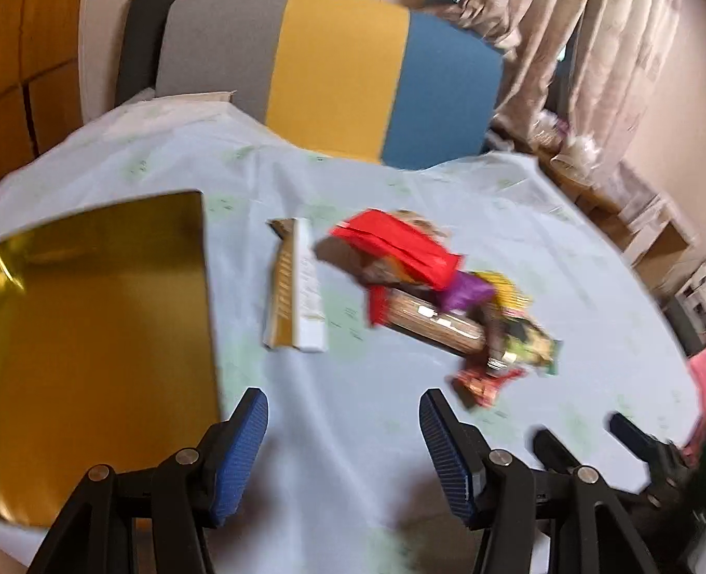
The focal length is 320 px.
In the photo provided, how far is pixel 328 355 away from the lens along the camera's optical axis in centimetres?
24.1

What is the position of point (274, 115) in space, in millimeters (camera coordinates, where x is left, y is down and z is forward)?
(233, -525, 852)

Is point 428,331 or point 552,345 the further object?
point 552,345

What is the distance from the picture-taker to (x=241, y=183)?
1.213 feet

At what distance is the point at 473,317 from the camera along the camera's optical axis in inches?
11.35

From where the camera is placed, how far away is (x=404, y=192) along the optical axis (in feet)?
1.503

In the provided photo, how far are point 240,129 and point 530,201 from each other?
0.726m

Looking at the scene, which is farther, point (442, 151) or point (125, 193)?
point (442, 151)

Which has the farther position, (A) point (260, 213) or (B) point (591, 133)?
(B) point (591, 133)

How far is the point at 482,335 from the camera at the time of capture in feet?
0.880

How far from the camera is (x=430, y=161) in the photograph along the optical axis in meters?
1.004

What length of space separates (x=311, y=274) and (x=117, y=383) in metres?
0.192

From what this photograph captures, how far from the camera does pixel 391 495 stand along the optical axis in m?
0.176

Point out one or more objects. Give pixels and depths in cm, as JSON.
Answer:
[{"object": "long white-and-gold pack", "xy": [298, 289], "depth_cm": 26.8}]

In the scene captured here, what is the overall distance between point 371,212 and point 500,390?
0.210 meters

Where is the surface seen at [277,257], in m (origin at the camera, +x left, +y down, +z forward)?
(0.069, -0.028, 0.288)

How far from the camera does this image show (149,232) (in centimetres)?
27.1

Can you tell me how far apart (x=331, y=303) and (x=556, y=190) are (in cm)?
90.0
